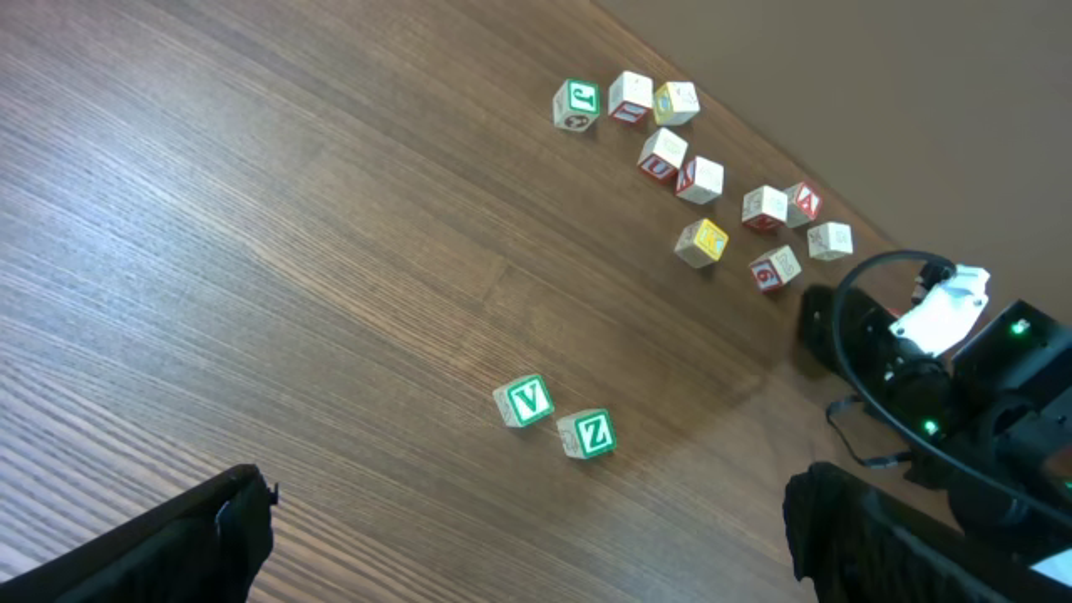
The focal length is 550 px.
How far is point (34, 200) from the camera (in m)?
0.33
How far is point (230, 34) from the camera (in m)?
0.40
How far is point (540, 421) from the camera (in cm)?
42.3
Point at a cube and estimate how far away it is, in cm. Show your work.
Position in the image: (587, 427)
Opposite edges: (563, 442), (612, 425)
Size in pixels = sqrt((612 - 563)^2 + (442 - 425)^2) = 52 px
True size ≈ 3.9 cm
Distance = focal length * true size / size in pixels = 550 * 3.9 / 52 = 41.2 cm
